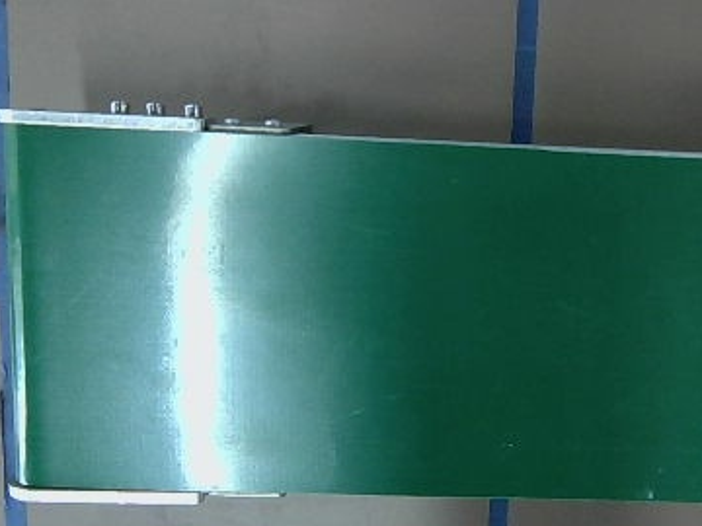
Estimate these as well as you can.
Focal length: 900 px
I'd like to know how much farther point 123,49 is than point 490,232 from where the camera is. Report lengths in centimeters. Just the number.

6.7

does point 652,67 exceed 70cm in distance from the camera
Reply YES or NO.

NO.

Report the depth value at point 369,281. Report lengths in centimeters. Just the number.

37.2

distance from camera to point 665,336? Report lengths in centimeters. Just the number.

36.6

